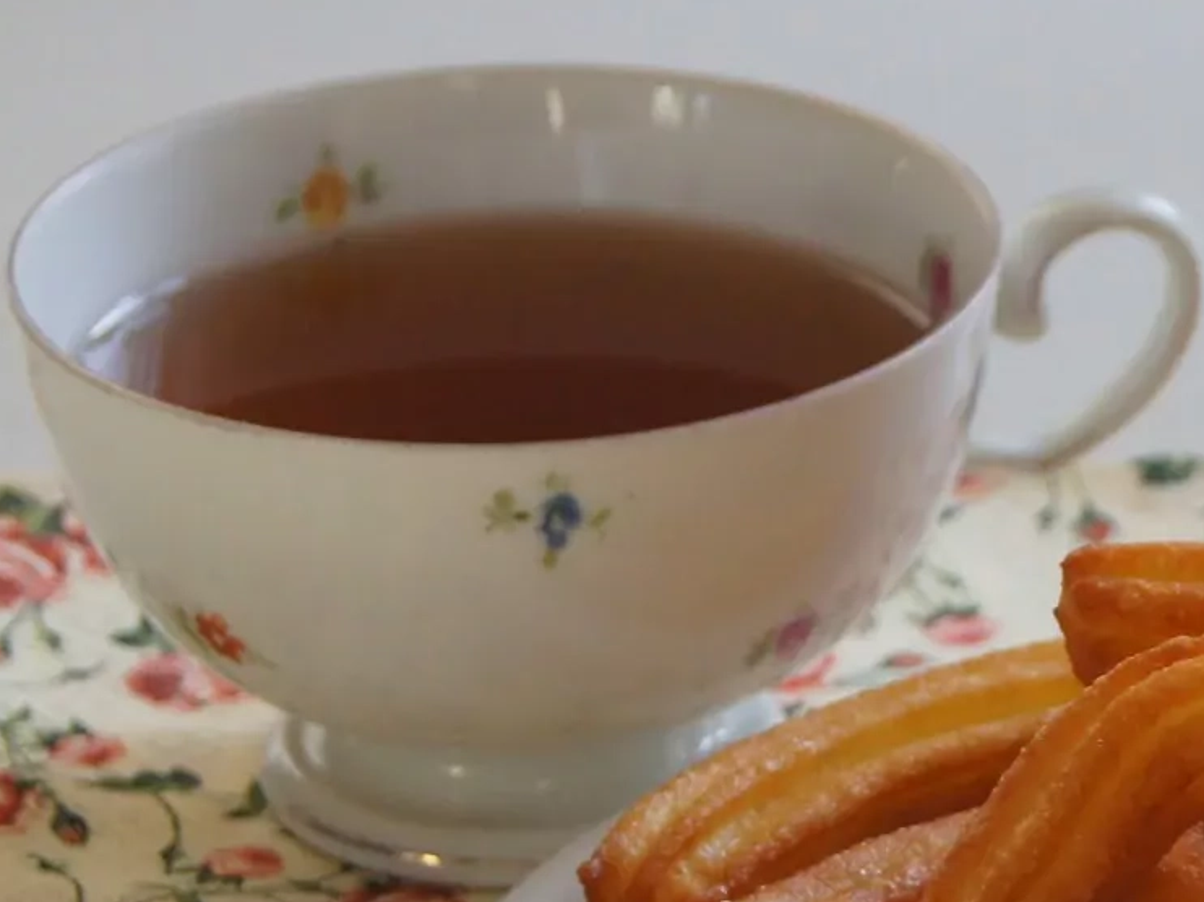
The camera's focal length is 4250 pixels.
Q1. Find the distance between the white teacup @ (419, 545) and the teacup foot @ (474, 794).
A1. 1.5 in

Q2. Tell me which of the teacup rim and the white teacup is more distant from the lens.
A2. the teacup rim

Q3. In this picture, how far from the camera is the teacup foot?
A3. 18.0 in

